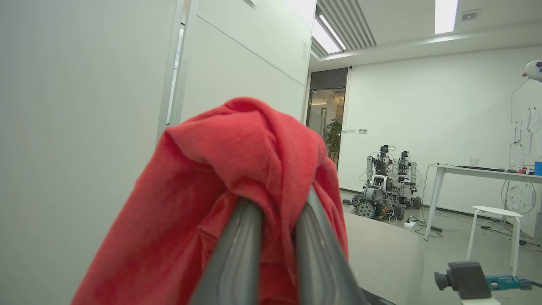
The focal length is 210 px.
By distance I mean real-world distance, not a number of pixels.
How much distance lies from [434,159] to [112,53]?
4121 mm

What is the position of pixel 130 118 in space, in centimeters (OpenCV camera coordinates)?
(-47.9, -9.0, 69.6)

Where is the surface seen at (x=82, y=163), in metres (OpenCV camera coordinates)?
(-0.564, 0.056, 0.598)

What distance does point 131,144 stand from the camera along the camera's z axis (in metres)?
0.70

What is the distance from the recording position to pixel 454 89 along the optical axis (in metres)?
3.20

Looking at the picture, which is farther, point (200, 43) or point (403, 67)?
point (403, 67)

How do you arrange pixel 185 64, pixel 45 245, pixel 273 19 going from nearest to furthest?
pixel 45 245 < pixel 185 64 < pixel 273 19

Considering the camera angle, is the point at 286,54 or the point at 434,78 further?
the point at 434,78

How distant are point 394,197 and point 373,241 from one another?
2.50 m

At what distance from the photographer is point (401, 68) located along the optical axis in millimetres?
3609

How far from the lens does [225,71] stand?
102.6cm

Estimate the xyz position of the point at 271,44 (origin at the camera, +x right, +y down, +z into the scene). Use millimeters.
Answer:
(1, -637, 1309)

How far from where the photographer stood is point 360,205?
2688mm

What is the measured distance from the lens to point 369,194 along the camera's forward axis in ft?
8.53

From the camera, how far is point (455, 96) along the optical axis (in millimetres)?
3186

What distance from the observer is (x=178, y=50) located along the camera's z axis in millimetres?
821

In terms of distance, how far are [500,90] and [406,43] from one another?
1509 mm

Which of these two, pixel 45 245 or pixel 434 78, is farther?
pixel 434 78

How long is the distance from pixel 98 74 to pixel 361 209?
9.447ft

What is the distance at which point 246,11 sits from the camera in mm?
1108

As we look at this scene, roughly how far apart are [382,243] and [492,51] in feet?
13.08

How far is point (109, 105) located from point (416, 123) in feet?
13.40

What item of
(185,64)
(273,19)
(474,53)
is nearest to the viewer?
(185,64)
